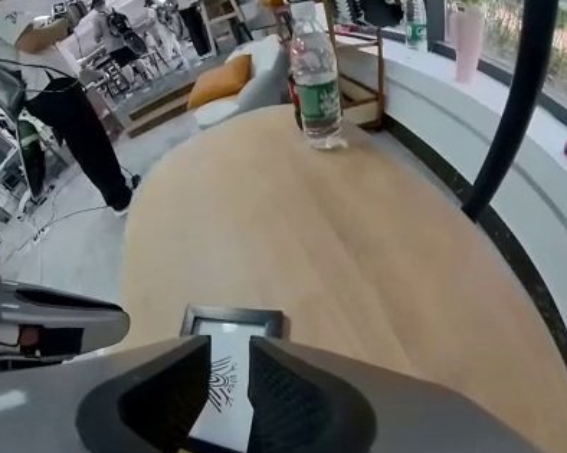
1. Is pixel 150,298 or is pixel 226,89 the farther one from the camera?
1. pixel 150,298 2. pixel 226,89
2.
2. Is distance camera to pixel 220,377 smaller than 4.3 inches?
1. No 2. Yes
1.
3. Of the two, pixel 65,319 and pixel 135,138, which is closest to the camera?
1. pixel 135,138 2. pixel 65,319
2.
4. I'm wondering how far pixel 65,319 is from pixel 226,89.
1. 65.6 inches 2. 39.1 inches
1.
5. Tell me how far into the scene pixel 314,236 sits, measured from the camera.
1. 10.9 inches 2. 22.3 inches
1.
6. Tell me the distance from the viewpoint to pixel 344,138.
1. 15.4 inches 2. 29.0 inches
1.
